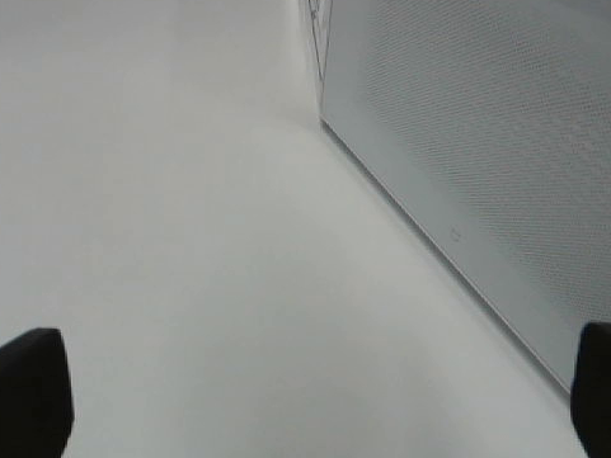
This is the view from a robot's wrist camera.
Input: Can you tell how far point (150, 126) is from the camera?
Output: The camera is 20.1 inches from point (150, 126).
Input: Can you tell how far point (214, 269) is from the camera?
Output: The camera is 16.7 inches from point (214, 269).
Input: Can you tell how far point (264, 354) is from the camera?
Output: The camera is 15.2 inches from point (264, 354).
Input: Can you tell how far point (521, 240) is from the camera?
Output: The camera is 14.3 inches from point (521, 240).
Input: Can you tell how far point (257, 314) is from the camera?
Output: The camera is 15.9 inches from point (257, 314).
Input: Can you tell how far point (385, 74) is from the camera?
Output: The camera is 16.8 inches from point (385, 74).
